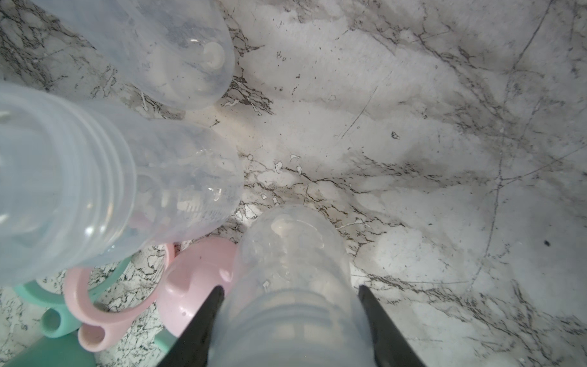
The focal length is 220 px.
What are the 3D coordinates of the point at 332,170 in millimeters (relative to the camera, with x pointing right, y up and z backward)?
(35, 12, -193)

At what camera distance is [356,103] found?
0.630ft

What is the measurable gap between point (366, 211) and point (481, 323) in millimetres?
136

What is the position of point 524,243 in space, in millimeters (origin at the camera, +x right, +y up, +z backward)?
(203, -49, -193)

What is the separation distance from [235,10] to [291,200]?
0.168m

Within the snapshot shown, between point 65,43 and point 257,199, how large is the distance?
22.1 centimetres

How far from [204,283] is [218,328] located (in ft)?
0.257

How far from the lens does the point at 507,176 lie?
0.192 metres

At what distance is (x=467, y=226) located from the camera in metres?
0.193

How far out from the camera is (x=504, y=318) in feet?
0.639

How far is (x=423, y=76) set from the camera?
19.1 cm

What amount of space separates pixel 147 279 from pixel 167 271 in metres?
0.061

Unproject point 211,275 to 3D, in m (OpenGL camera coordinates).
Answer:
(-0.058, -0.060, -0.154)

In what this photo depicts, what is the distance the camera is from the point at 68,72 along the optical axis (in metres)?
0.192

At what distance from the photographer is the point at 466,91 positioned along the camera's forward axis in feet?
0.628

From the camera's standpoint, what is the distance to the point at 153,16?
0.103 meters

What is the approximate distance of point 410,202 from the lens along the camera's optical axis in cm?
19.4

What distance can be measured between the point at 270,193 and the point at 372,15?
0.174m
